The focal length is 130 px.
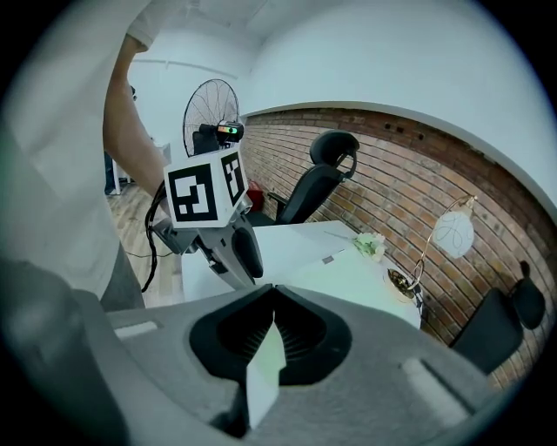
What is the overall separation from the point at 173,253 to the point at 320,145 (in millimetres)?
1391

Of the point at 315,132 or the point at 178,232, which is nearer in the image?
the point at 178,232

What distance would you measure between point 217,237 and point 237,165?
8.7 cm

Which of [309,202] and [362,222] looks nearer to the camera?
[309,202]

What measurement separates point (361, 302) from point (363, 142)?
2.716ft

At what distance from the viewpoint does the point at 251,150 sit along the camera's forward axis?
1.855 metres

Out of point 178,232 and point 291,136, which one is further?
point 291,136

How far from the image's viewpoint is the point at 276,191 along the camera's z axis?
1.369m

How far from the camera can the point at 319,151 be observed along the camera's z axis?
0.432m

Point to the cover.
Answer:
[265, 369]

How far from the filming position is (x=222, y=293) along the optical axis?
0.742 ft

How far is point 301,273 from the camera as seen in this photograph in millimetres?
332

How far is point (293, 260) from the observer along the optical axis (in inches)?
14.43

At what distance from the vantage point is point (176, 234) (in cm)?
13.0

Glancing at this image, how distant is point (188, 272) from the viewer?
0.772 ft

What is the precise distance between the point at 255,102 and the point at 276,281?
2.131 meters

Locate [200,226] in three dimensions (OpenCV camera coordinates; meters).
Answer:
(-0.074, 0.006, 0.121)

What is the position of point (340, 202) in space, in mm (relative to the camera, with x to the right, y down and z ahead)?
(421, -116, 800)
